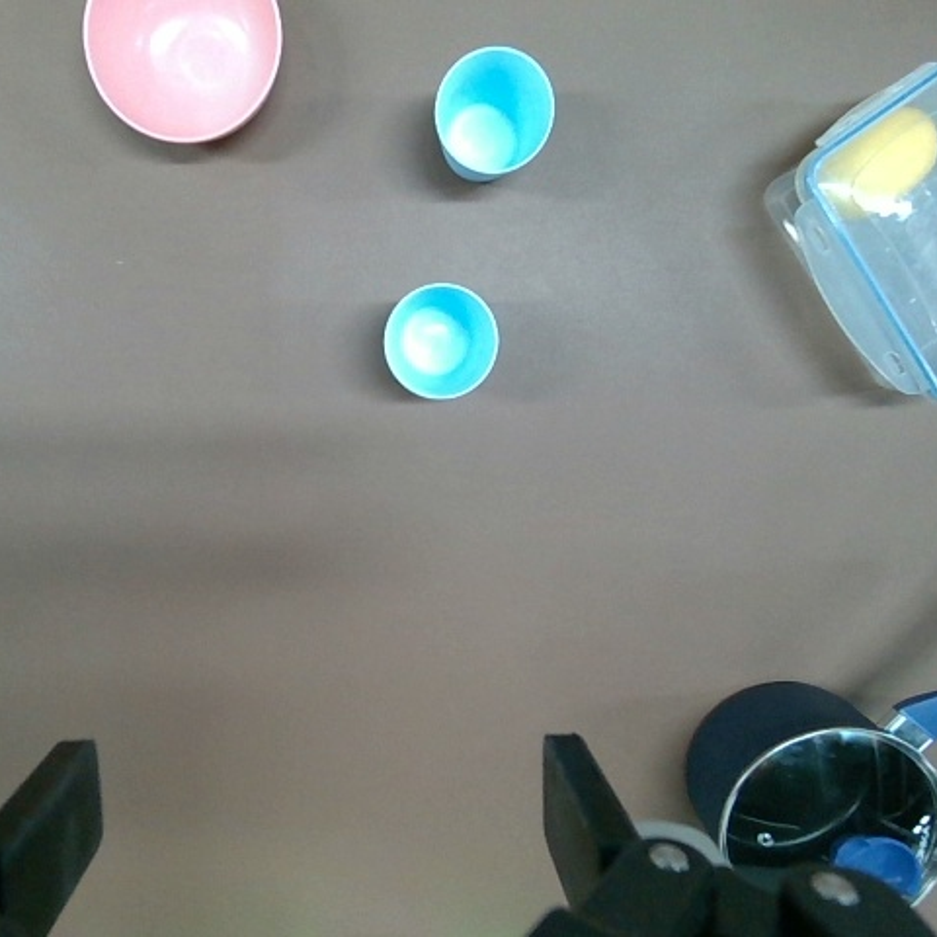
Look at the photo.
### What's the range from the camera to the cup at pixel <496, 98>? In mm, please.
544

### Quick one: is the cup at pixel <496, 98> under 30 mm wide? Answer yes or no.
no

